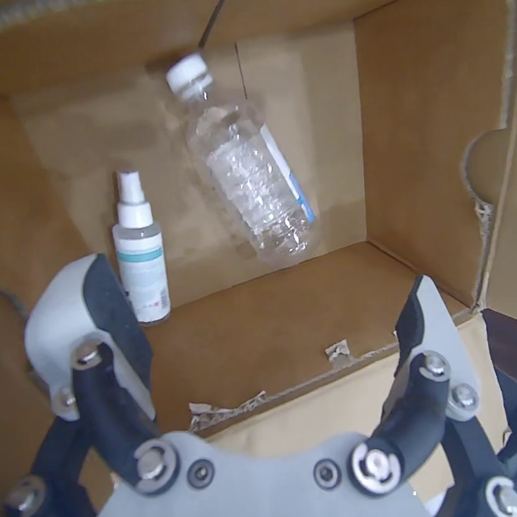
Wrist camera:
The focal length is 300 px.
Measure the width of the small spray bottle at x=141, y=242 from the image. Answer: 3.9 cm
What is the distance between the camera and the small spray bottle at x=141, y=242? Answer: 24.8 cm
